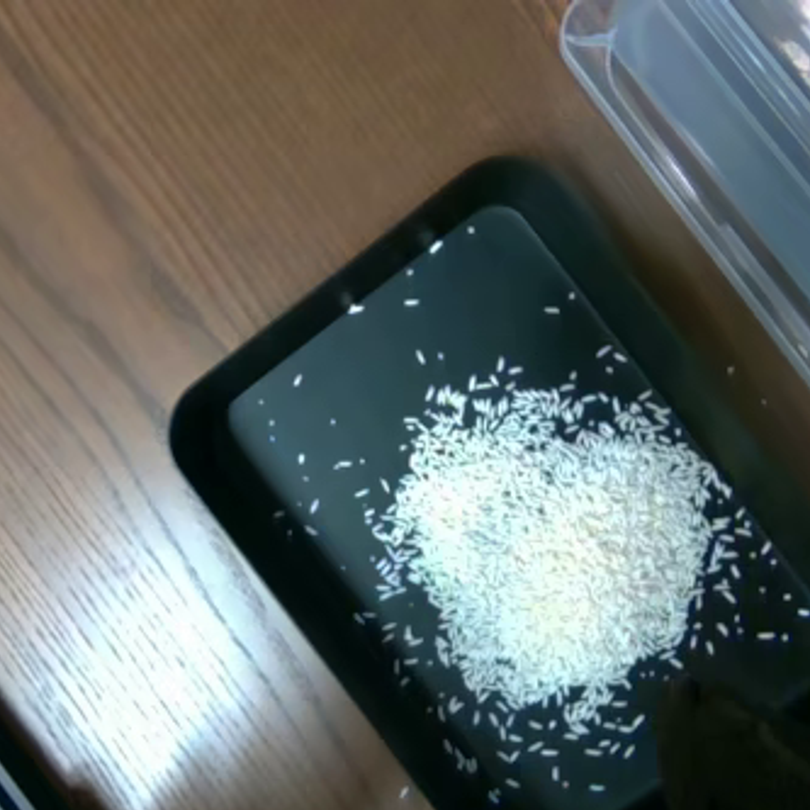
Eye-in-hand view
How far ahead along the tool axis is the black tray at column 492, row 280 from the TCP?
approximately 26.7 cm

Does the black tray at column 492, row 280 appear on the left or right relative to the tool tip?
right

